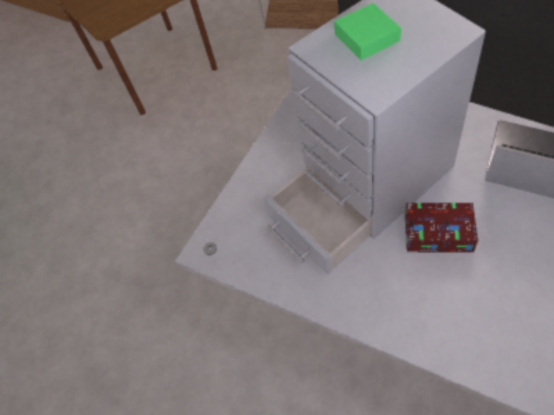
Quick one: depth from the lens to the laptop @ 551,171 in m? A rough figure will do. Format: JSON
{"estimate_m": 1.2}
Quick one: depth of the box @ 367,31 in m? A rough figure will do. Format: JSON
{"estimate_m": 1.0}
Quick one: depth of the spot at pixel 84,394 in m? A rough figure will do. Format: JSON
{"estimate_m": 1.9}
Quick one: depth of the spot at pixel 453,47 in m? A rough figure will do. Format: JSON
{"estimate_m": 1.0}
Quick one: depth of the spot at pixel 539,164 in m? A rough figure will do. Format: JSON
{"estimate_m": 1.2}
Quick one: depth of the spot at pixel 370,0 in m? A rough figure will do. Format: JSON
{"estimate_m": 1.1}
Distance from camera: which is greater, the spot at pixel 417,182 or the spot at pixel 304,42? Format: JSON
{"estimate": "spot at pixel 417,182"}
